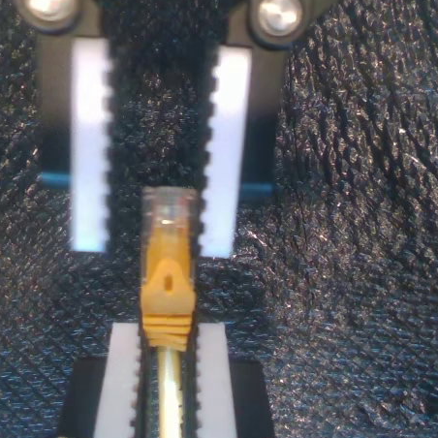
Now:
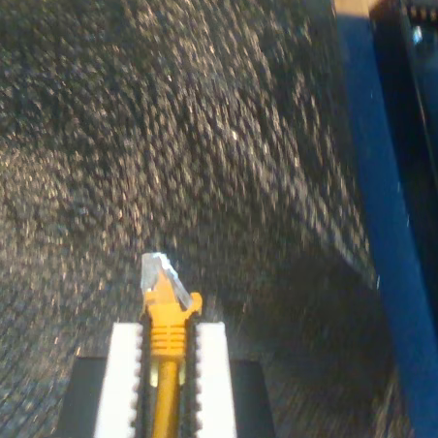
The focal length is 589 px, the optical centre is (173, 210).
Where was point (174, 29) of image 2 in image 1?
[377, 36]
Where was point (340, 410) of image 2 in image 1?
out of view
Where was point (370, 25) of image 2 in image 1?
out of view
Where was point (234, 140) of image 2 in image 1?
out of view
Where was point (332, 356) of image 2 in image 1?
out of view
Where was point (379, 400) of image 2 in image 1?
out of view
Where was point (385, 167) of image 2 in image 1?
out of view
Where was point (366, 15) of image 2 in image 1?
out of view
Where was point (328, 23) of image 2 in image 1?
out of view
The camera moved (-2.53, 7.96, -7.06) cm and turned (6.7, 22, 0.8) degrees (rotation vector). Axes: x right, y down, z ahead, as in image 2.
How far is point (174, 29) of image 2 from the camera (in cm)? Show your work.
In image 1: (377, 36)
Lens distortion: small
Without the rotation = (377, 36) rotated by (-6.7, -22, -0.8) degrees = (139, 115)
Shift in y = 115 - 29 = 86 px
Pixels from centre = 115 - 210 = -95 px
Depth = (focal length · move down - pixels from centre · move ahead) / shift = (589 · 7.96 - (-95) · (-7.06)) / 86 = (4688.44 - 670.7) / 86 = 4017.74 / 86 = 46.7 cm
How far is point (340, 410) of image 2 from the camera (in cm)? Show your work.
In image 1: out of view, so can't triangulate
Estimated depth ≈ 44.4 cm
